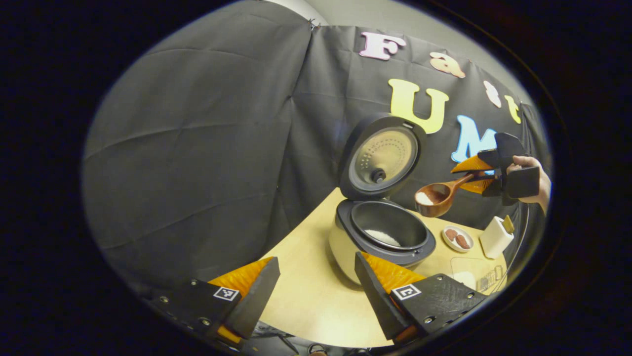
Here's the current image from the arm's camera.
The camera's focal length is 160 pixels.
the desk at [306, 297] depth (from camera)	27cm.
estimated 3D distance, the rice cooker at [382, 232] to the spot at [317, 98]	82cm.
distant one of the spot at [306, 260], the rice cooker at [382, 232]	The rice cooker at [382, 232].
